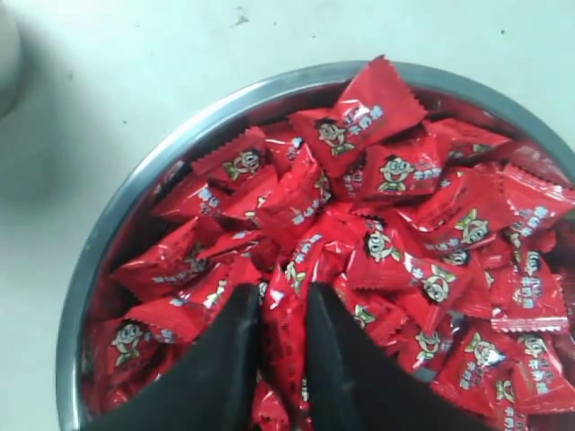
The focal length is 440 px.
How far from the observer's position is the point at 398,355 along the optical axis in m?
0.187

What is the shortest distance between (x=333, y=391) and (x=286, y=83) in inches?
4.64

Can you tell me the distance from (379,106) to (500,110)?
0.053 metres

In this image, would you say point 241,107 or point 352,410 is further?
point 241,107

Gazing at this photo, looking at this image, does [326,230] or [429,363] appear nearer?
[326,230]

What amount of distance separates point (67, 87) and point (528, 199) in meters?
0.198

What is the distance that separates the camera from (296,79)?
0.165 m

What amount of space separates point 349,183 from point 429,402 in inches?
4.46

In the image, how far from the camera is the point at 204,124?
0.528ft

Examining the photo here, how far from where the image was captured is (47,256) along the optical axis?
0.192 metres

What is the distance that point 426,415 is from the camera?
0.062 meters

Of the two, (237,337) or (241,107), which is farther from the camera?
(241,107)

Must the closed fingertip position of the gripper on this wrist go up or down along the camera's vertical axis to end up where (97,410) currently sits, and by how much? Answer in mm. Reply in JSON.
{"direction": "down", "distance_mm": 45}

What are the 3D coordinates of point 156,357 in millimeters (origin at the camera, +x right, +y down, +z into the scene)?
(-52, 65, 180)

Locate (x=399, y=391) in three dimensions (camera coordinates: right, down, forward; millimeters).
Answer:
(18, 30, 69)

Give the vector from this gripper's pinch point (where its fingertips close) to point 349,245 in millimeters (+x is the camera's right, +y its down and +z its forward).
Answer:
(25, -13, 47)

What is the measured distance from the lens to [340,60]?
203 millimetres

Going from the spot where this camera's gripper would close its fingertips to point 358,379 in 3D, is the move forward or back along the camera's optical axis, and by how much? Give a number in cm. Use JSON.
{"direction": "back", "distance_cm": 4.7}

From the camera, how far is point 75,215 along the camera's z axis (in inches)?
7.56

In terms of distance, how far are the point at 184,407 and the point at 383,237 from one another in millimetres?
121

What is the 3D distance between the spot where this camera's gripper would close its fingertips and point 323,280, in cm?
4.6

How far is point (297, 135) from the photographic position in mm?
180

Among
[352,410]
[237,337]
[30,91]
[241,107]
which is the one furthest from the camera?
[30,91]

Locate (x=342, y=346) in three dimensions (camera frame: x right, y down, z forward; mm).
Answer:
(11, 28, 84)

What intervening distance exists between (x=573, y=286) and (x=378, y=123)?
12.7 cm

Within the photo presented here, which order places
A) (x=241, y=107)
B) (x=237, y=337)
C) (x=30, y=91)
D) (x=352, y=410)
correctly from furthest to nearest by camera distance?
(x=30, y=91) → (x=241, y=107) → (x=237, y=337) → (x=352, y=410)

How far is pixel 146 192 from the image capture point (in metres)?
0.161
